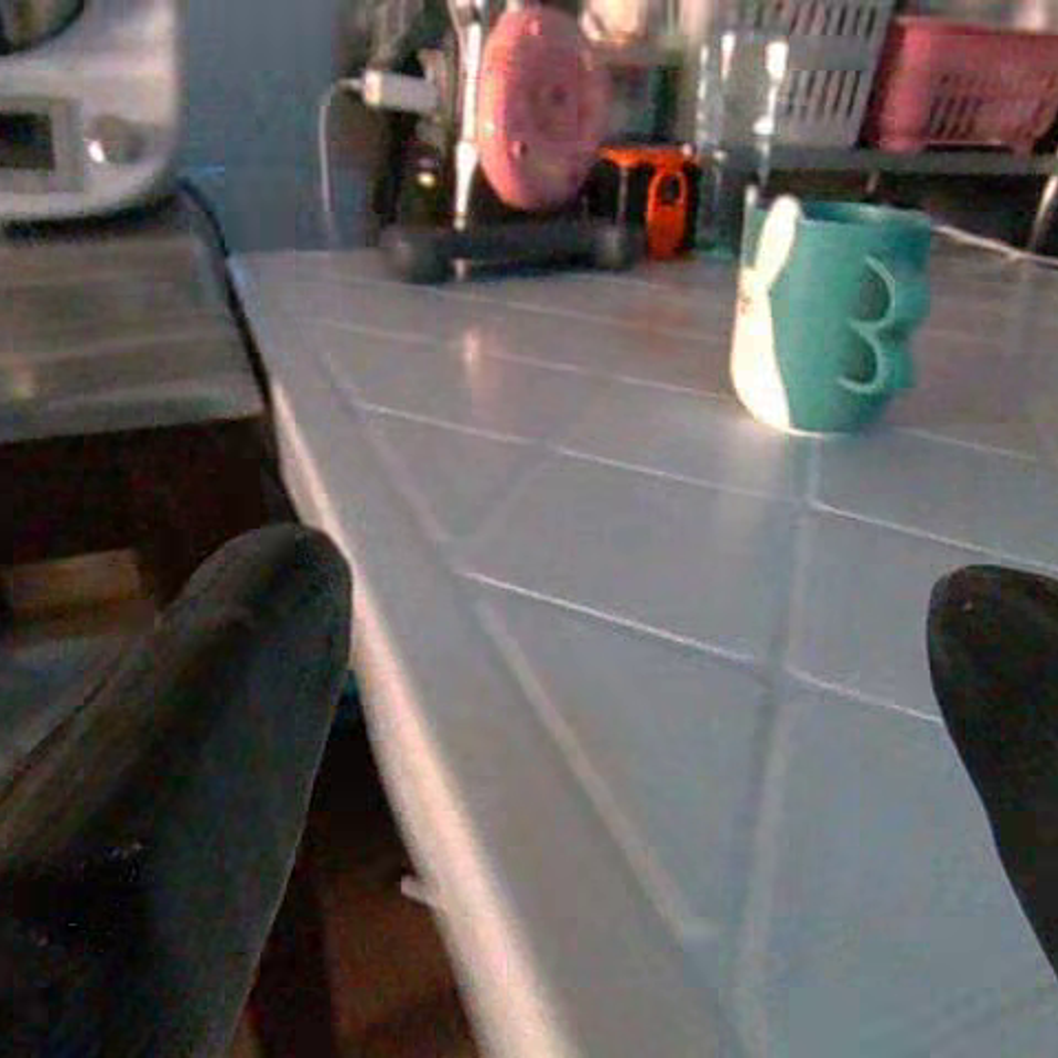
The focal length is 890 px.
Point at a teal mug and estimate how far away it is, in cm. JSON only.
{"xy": [834, 296], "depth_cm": 35.5}
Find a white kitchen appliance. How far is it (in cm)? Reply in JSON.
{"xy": [16, 109], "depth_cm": 66.8}
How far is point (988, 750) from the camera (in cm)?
8.9
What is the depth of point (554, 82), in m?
0.684
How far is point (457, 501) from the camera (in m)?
0.320
